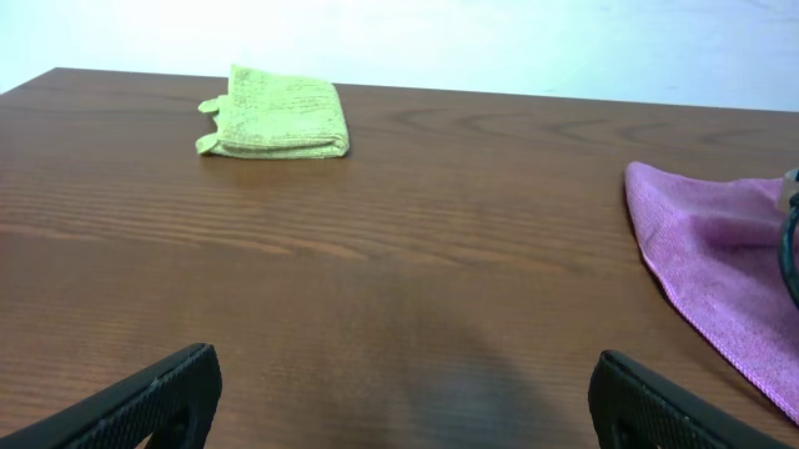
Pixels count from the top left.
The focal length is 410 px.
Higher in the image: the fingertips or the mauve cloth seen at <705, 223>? The mauve cloth seen at <705, 223> is higher in the image.
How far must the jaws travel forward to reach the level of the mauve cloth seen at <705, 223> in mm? Roughly 247 millimeters.
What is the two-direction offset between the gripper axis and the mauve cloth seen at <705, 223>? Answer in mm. You'd move 267 millimeters right and 82 millimeters down.
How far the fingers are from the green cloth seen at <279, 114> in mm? Roughly 398 millimeters.
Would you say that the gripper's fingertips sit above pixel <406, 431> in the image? Yes.
